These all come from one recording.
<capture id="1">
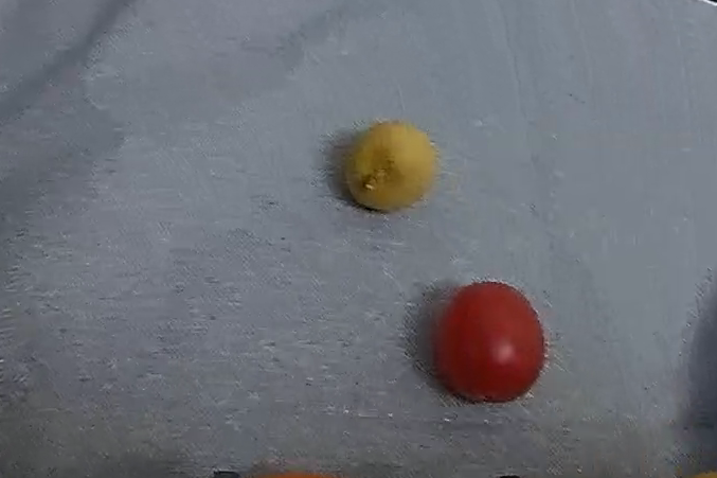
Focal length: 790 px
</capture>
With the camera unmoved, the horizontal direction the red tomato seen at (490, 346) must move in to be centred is left.
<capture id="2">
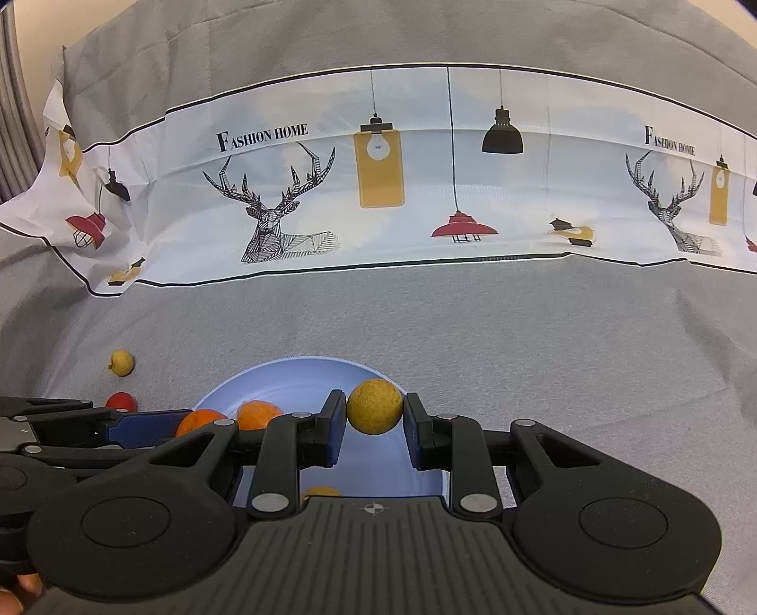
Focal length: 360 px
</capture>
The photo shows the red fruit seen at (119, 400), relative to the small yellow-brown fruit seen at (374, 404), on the left.
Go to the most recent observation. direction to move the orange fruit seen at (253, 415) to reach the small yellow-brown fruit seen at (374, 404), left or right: right
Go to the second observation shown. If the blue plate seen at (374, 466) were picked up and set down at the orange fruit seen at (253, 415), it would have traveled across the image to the left.
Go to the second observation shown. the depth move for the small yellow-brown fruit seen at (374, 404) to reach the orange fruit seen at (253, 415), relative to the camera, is farther
